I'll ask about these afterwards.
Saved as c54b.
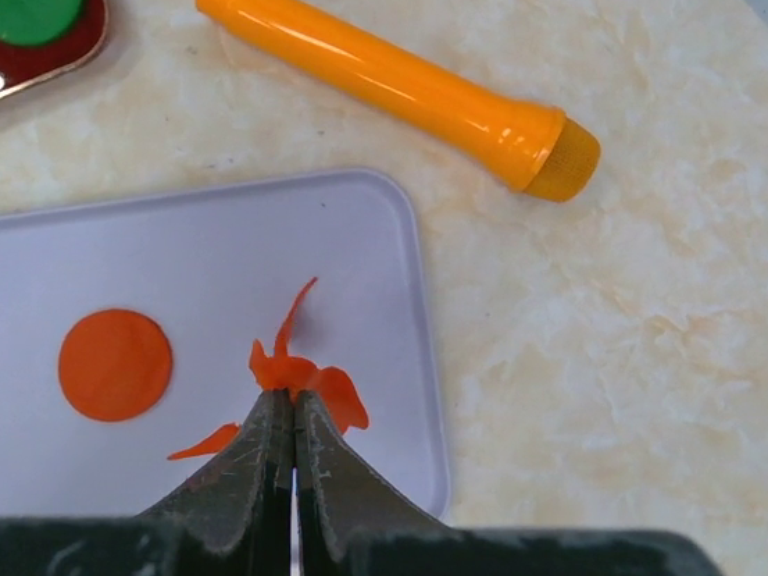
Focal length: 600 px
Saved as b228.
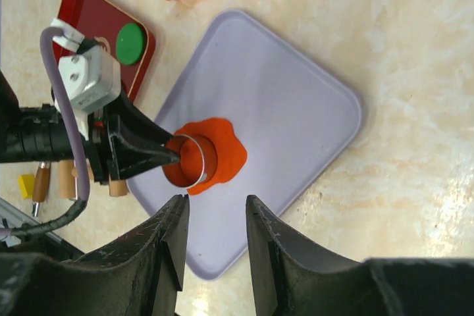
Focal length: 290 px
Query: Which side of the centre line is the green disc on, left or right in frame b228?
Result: left
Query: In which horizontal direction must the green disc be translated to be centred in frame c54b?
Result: right
